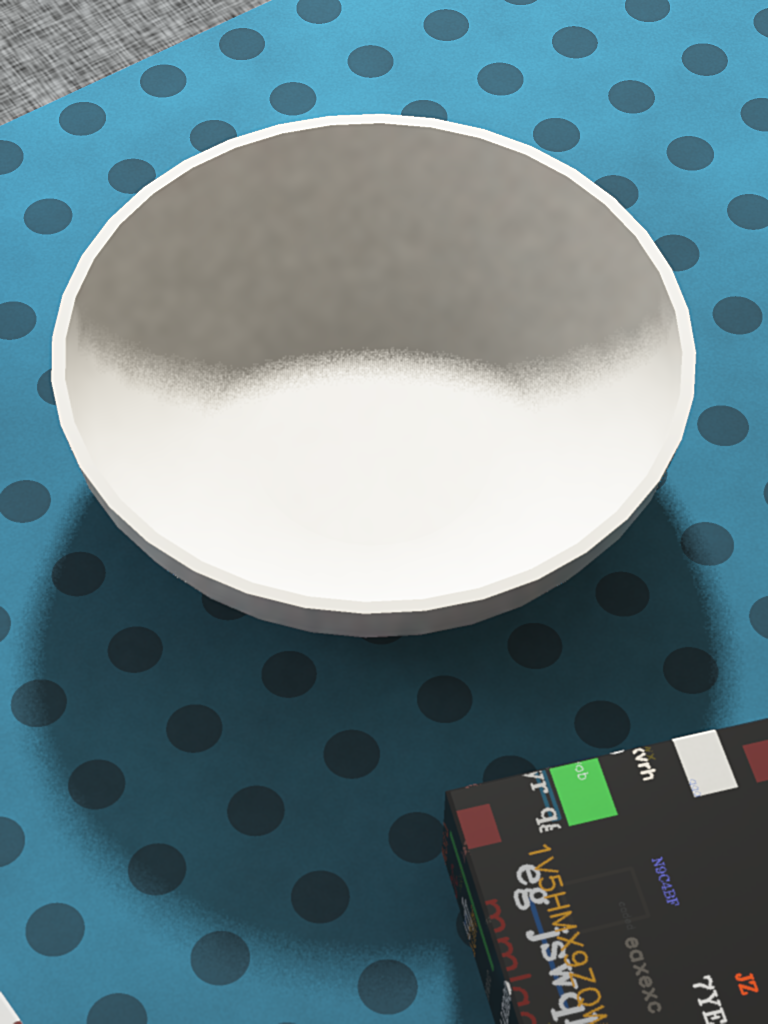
Determine the distance from the bowl at [373, 373] to the point at [660, 878]. Round it.

Around 6in.

Check whether the distance from the camera to the bowl at [373, 373] exceeds 10in.

Yes.

whats closer to the camera the point at [660, 878] or the point at [457, 401]

The point at [660, 878].

Camera-to-point at [61, 74] range? Round it.

Around 72in.

What's the z-distance of the point at [82, 361] from the camera? Round it.

Around 23in.

Need depth of the point at [394, 296] from the camera. Round it.

Around 24in.

